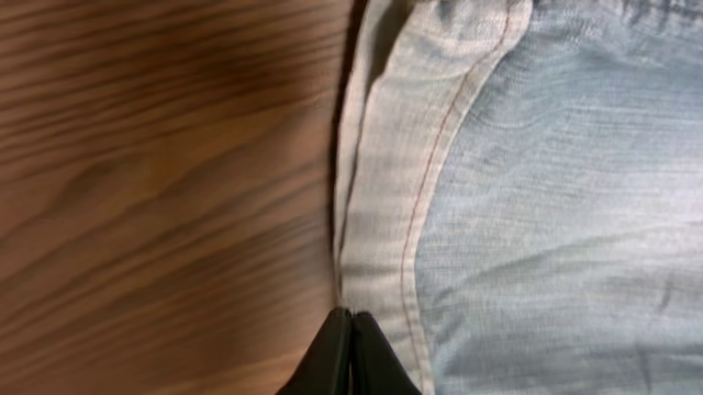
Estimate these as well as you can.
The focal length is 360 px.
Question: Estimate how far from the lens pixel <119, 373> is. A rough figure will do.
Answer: 7 in

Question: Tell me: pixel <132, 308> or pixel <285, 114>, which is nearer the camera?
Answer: pixel <285, 114>

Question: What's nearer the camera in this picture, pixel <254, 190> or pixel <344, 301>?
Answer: pixel <254, 190>

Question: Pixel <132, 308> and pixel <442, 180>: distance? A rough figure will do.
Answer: 6 in

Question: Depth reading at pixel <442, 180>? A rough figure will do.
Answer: 6 in

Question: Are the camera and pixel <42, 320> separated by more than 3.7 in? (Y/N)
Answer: Y

